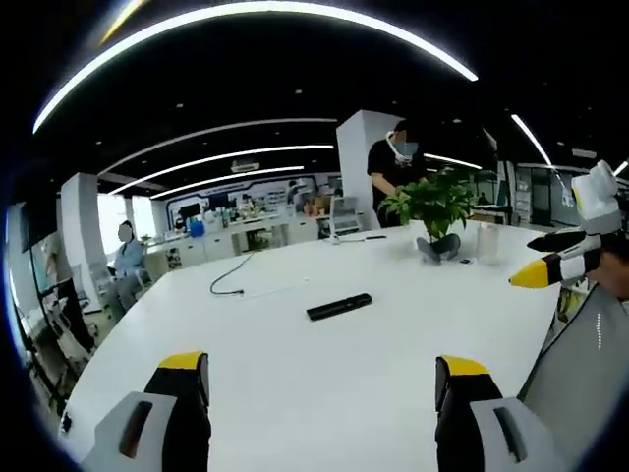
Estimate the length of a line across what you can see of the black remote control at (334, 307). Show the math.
True size ~ 14.9 cm
Endpoints: (307, 316), (372, 297)
Size in pixels = sqrt((372 - 307)**2 + (316 - 297)**2) = 68 px
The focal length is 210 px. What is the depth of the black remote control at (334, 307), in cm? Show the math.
Distance from the camera = focal length * true size / size in pixels = 210 * 14.9 / 68 = 46.0 cm
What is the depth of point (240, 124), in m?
2.930
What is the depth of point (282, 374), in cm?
27.2
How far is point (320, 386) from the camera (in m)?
0.243
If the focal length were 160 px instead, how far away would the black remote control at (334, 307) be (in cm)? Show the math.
Distance from the camera = focal length * true size / size in pixels = 160 * 14.9 / 68 = 35.1 cm
